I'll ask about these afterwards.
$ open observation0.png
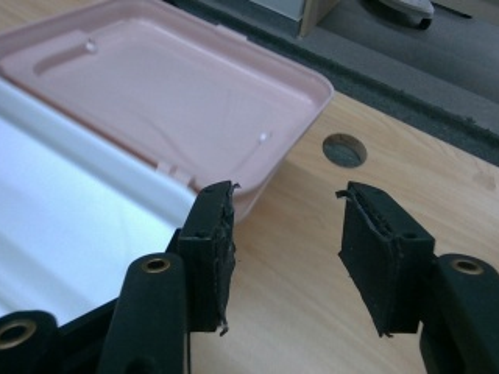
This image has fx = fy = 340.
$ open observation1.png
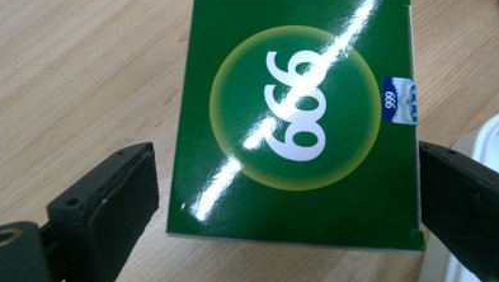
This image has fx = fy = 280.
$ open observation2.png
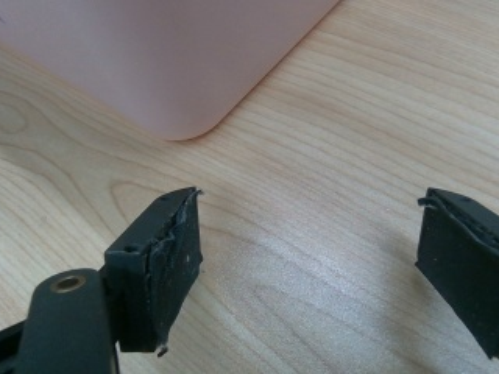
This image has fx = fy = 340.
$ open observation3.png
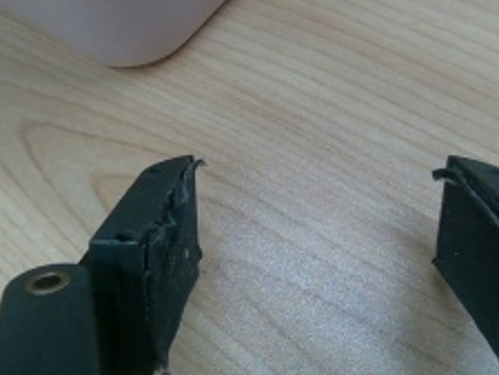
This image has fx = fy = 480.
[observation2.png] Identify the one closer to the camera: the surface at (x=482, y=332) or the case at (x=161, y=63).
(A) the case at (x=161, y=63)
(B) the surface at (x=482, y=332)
B
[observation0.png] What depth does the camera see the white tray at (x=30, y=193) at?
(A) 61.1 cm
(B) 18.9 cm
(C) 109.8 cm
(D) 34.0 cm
B
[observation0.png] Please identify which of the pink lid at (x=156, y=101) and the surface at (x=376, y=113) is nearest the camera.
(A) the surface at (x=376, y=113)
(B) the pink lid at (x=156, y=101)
B
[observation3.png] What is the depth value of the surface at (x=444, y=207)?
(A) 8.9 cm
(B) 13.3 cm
A
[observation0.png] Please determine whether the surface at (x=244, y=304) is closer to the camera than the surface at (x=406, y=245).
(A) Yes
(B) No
B
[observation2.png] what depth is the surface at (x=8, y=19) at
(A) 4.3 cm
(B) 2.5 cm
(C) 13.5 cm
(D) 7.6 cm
C
